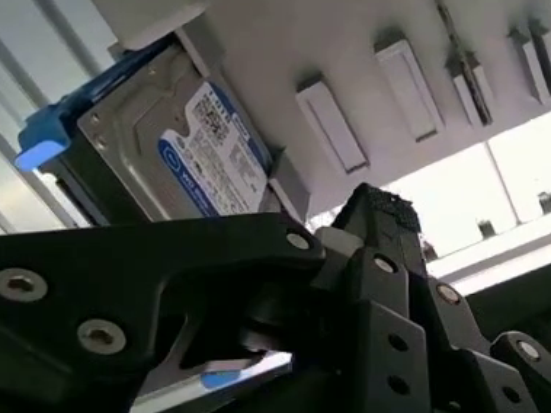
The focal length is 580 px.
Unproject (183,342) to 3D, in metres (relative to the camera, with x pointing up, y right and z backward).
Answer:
(-0.023, -0.016, -0.100)

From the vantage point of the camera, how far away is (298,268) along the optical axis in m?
0.107

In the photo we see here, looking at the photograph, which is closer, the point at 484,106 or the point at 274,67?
the point at 484,106

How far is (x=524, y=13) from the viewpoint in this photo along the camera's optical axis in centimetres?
28.7

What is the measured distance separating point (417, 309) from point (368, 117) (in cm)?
21.6

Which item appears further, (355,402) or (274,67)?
(274,67)

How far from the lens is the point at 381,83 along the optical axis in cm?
31.2

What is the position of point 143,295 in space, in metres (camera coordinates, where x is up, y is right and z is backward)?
(-0.013, -0.018, -0.082)

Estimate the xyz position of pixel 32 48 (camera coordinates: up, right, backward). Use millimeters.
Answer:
(85, -131, -339)

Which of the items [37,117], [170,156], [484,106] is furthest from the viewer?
[484,106]

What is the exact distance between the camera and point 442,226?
0.358 m

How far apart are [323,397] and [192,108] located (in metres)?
0.199

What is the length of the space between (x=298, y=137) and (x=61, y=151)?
165mm

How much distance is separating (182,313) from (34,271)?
26mm

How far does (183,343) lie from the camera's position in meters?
0.100

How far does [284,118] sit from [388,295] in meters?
0.232

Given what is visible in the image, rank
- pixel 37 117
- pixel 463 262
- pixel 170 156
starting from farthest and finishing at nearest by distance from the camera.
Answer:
1. pixel 463 262
2. pixel 170 156
3. pixel 37 117

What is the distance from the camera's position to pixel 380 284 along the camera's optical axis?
10.8 cm

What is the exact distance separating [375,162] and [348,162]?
0.70 inches

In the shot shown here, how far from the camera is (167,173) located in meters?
0.219

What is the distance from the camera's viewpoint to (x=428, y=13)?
0.965ft

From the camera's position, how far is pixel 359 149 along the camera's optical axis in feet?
1.067

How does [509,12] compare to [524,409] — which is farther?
[509,12]
